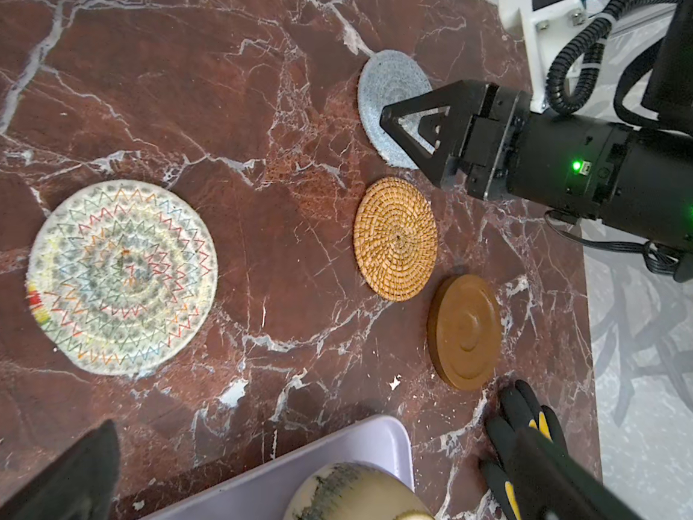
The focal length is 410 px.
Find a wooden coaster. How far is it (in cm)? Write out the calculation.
Pixel: (396, 234)
Opposite edges: (395, 178), (395, 300)
Size in the image = 300 - 178 = 122 px
True size ~ 10.6 cm
Distance = focal length * true size / size in the image = 410 * 10.6 / 122 = 35.6 cm
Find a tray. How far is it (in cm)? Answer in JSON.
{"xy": [232, 518], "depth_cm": 27.0}
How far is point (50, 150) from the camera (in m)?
0.231
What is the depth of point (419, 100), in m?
0.291
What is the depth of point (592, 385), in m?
0.584
